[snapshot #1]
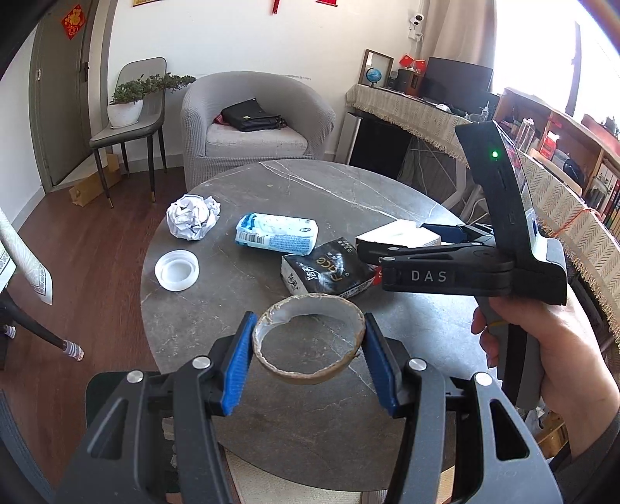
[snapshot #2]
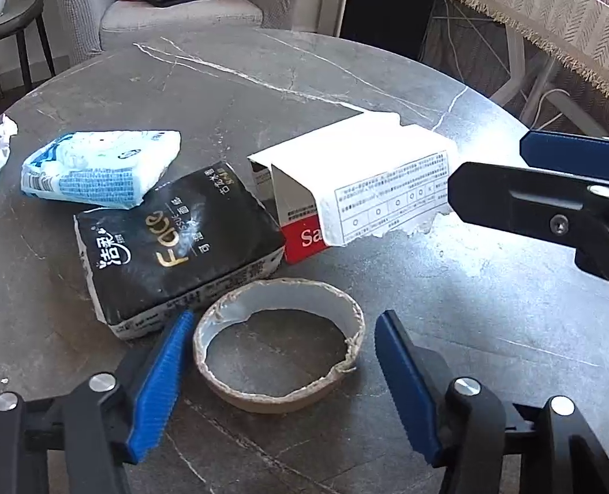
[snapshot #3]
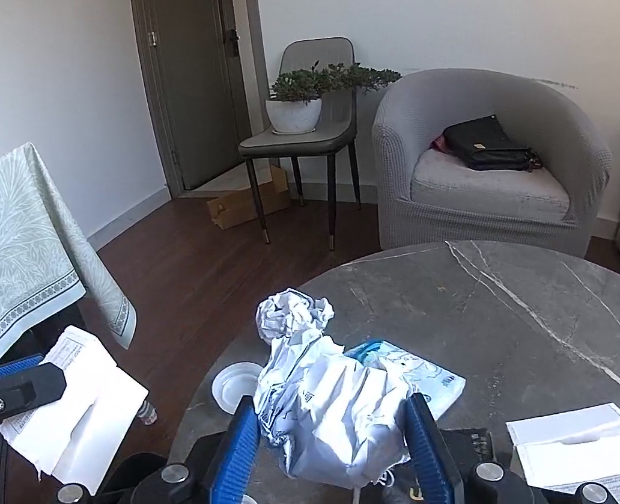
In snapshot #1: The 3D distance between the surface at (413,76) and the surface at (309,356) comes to 1888 mm.
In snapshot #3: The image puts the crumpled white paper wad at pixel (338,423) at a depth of 100 mm.
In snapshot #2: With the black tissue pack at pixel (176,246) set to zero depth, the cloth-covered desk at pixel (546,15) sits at 412 mm.
